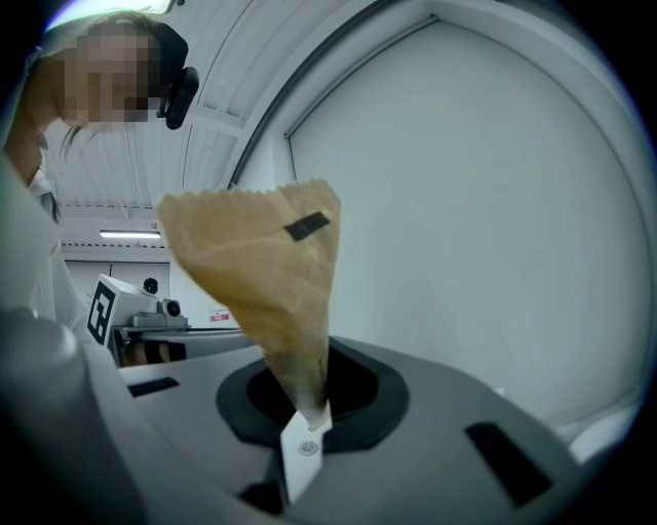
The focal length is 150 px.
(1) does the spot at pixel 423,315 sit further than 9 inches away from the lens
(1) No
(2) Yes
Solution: 2
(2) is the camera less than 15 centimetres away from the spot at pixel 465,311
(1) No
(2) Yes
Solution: 1
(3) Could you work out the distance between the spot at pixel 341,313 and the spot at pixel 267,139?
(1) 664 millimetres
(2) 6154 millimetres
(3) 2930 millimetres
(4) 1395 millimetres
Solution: 4
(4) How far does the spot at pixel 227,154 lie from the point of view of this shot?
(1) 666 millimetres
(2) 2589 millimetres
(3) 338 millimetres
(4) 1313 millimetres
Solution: 4
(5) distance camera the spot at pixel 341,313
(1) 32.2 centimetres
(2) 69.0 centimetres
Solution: 2
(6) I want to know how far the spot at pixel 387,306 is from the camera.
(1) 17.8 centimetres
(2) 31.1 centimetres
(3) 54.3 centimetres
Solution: 3
